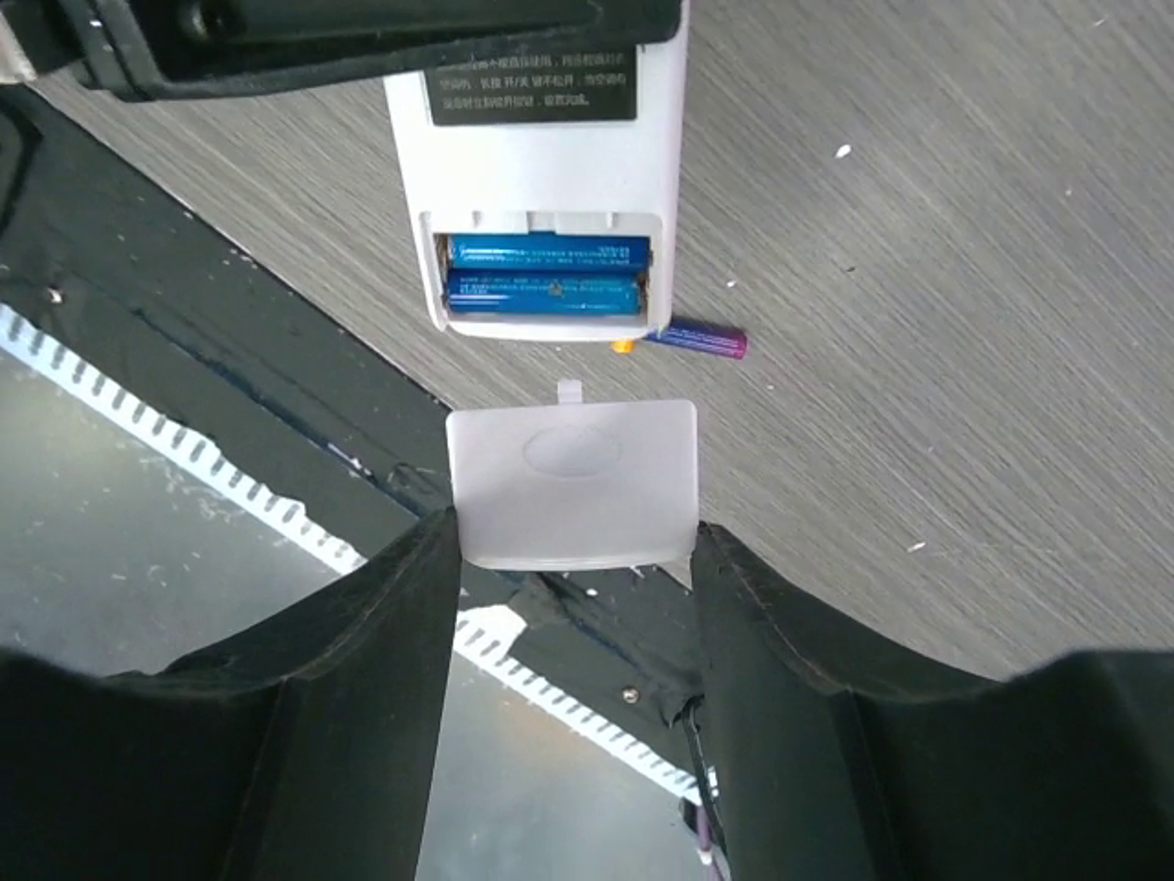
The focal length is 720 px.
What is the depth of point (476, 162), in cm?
13.3
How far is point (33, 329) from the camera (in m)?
0.340
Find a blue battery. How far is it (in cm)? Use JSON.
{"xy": [547, 252], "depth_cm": 15.0}
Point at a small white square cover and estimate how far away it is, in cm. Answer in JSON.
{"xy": [564, 487], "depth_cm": 14.2}
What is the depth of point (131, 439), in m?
0.365
